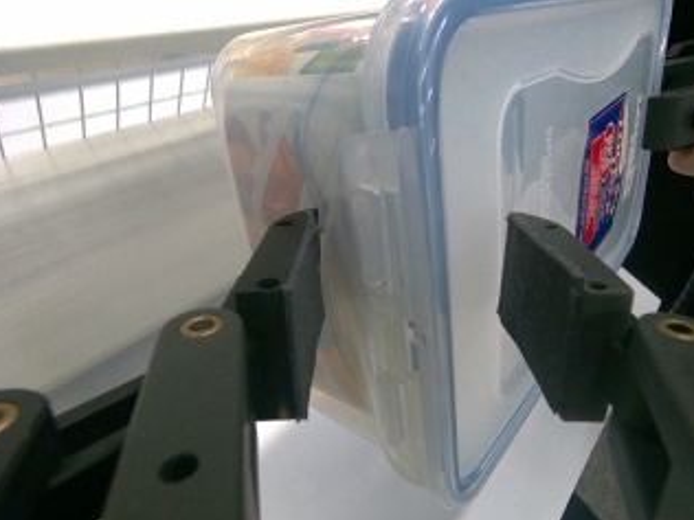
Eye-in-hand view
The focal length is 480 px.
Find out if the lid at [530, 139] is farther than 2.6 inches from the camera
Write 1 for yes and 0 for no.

1

